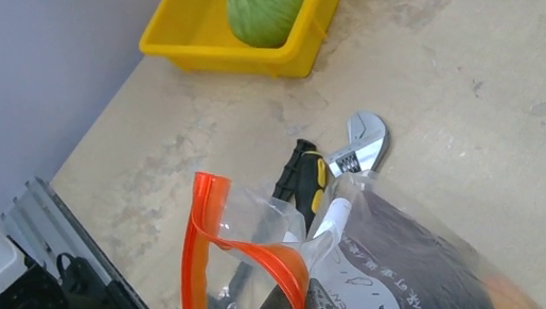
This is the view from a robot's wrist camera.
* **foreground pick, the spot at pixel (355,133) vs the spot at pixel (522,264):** The spot at pixel (522,264)
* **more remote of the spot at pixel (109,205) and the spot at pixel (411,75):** The spot at pixel (109,205)
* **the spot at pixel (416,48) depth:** 469 millimetres
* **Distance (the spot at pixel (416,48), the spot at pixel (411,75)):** 34 millimetres
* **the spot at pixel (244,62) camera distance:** 538 millimetres
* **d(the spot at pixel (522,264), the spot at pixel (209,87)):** 421 millimetres
